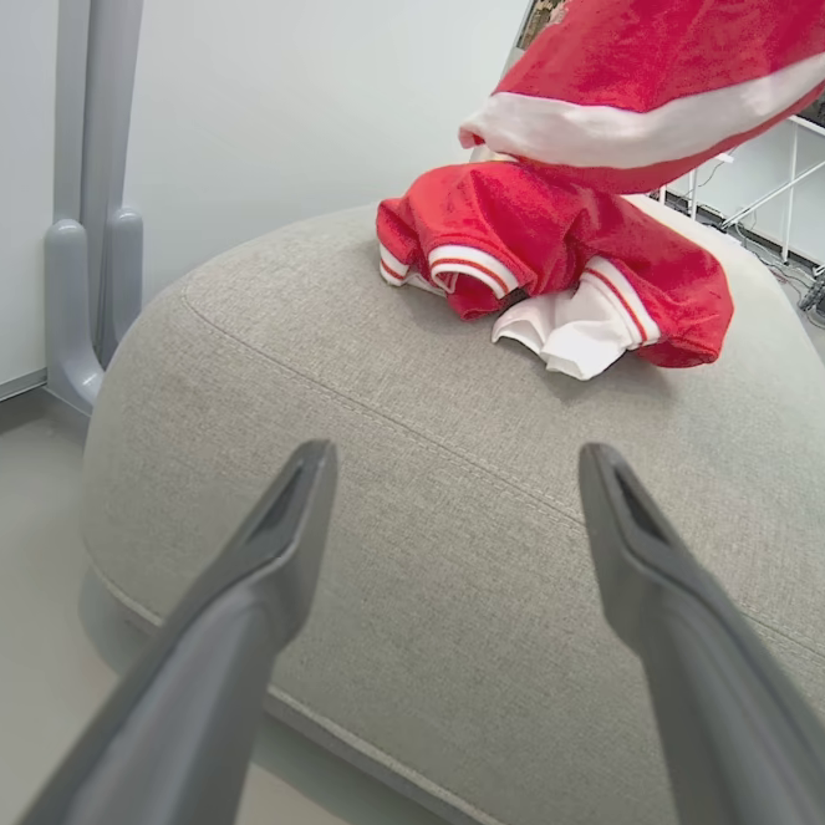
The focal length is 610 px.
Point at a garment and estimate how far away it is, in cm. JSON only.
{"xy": [498, 232], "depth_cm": 36.0}
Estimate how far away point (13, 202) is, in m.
0.491
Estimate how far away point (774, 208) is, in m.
3.387
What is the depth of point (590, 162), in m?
0.328
